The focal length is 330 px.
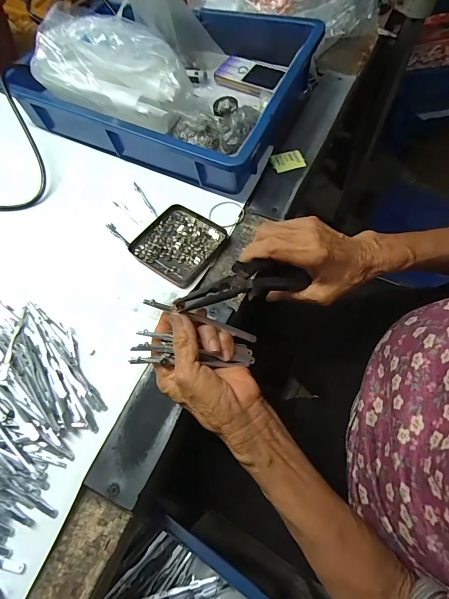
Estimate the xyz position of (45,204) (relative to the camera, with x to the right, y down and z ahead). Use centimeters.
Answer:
(-26.9, -14.2, 49.4)

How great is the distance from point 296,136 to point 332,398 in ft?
1.402

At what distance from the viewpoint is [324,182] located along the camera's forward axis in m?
1.402

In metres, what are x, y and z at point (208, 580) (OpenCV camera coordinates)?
(-0.019, 0.320, 0.374)

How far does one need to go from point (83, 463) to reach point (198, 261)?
24.7cm

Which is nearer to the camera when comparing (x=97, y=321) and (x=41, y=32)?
(x=97, y=321)

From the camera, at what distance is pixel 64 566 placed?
10.99 inches

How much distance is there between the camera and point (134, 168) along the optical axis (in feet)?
1.652

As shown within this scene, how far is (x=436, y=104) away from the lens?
1.035 meters

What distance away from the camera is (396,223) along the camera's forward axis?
4.118 feet

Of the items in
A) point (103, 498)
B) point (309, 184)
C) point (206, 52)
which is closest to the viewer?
point (103, 498)

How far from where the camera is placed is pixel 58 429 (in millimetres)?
321

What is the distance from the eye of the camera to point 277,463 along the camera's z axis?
251 mm

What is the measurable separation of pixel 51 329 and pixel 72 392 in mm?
87

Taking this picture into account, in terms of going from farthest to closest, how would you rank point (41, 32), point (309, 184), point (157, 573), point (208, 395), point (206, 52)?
point (309, 184) → point (206, 52) → point (41, 32) → point (157, 573) → point (208, 395)

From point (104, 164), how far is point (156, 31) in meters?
0.237

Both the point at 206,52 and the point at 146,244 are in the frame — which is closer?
the point at 146,244

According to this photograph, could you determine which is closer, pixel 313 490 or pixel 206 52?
pixel 313 490

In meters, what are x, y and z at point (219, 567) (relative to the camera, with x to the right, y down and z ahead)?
(-0.006, 0.291, 0.356)

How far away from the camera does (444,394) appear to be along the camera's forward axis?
0.254m

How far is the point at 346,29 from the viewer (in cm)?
51.0

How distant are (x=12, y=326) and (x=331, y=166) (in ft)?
4.411

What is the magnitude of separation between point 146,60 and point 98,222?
0.765 ft
